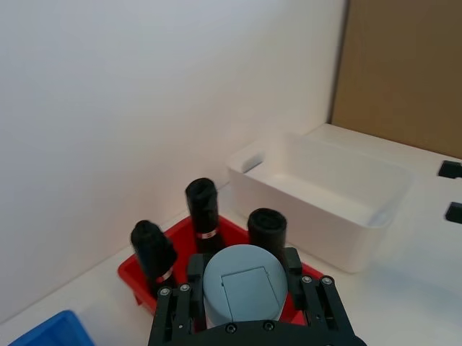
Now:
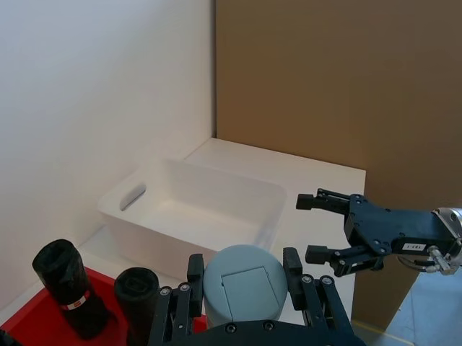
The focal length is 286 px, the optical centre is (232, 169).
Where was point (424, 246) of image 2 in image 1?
out of view
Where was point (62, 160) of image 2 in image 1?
[203, 120]
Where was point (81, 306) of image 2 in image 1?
[211, 238]
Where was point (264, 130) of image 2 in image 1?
[387, 119]
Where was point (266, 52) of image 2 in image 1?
[402, 33]
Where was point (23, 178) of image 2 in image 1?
[175, 130]
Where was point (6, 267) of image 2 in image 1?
[154, 201]
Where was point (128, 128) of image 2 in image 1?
[255, 101]
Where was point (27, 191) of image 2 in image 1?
[176, 141]
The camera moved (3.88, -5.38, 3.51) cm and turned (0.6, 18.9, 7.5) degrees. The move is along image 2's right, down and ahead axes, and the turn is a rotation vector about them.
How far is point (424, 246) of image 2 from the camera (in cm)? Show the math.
Match in image 1: out of view, so can't triangulate
Estimated depth ≈ 27.8 cm
